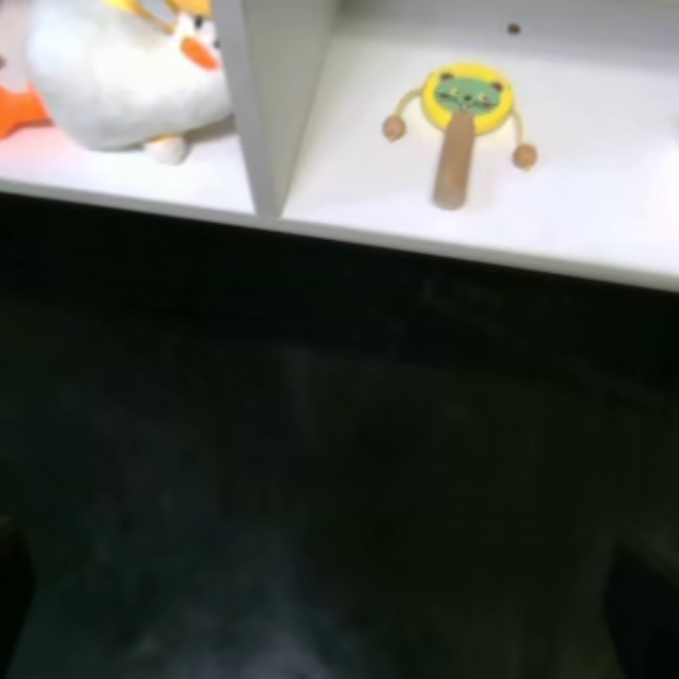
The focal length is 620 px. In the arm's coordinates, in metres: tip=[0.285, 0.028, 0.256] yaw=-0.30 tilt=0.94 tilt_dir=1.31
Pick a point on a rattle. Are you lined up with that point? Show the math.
Rattle: pixel (451, 129)
Going straight down, the gripper lands at: (352, 605)
Error right in the picture ~ 0.052 m
Error up in the picture ~ 0.234 m
Picture right, in the arm's axes = (cos(yaw), sin(yaw)) = (cos(-0.30), sin(-0.30)) = (0.955, -0.296)
Picture up, in the arm's axes = (-sin(yaw), cos(yaw)) = (0.296, 0.955)
Move = error right * picture right + error up * picture up = 0.052 * (0.955, -0.296) + 0.234 * (0.296, 0.955) = (0.119, 0.208) m
Target = tip + move = (0.285, 0.028) + (0.119, 0.208) = (0.404, 0.236) m
Length of the move = sqrt(0.119**2 + 0.208**2) = 0.240 m
Lined up (within 0.02 m)? 0.240 >= 0.02, so no
